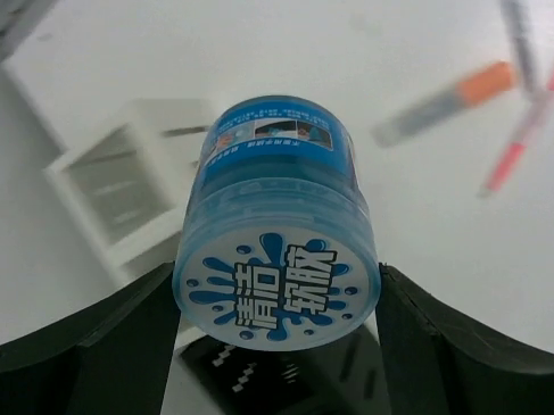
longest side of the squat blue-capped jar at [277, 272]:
3.6 inches
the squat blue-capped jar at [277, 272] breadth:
2.3 inches
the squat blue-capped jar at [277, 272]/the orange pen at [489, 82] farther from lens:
the orange pen
